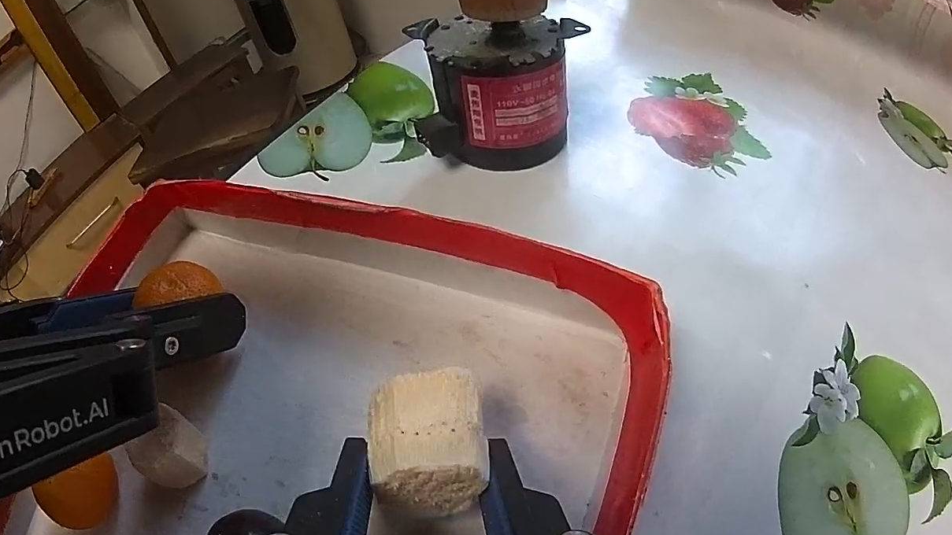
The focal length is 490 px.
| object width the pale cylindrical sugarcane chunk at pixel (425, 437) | 28 millimetres |
